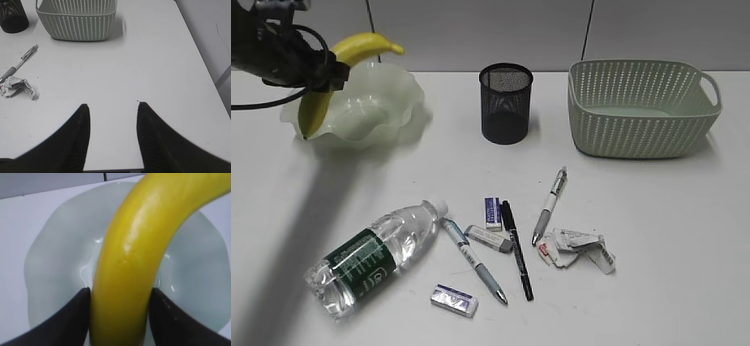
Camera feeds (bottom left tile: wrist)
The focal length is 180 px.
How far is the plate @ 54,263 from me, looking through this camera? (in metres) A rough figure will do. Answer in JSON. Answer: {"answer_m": 0.21}
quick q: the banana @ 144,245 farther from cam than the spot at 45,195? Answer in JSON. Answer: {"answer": false}
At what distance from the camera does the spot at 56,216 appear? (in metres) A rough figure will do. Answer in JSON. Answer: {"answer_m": 0.21}
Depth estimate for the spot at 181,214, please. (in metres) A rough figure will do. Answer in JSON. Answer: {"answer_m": 0.09}
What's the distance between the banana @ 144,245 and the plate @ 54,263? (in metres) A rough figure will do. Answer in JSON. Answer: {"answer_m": 0.15}
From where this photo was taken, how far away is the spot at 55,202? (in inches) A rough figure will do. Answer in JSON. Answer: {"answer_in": 11}
